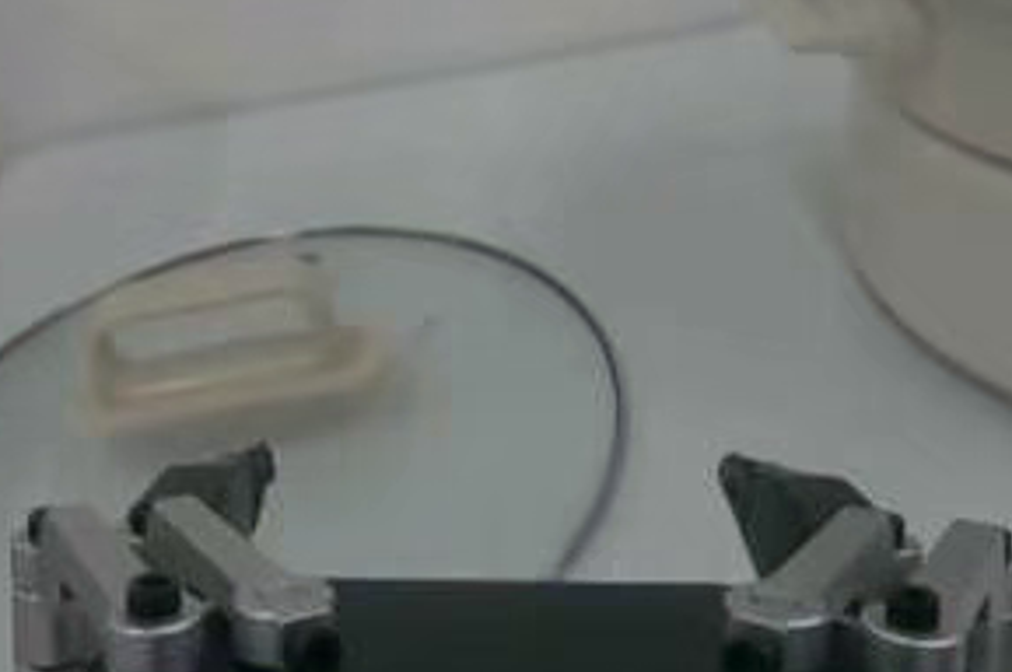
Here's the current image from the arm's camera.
1. In the real world, how long is the cream handle at [316, 358]?
(1) 4.5 cm
(2) 8.9 cm
2
2. Find the depth of the lid at [488, 383].
(1) 43.2 cm
(2) 9.7 cm
(3) 20.5 cm
1
3. Tell me the distance from the viewpoint to the cream handle at [316, 358].
(1) 40.2 cm
(2) 19.5 cm
(3) 171.3 cm
(4) 83.0 cm
1
4. Not the length, the width: how wide is the cream handle at [316, 358]?
(1) 3.5 cm
(2) 2.4 cm
(3) 5.1 cm
(4) 1.6 cm
3
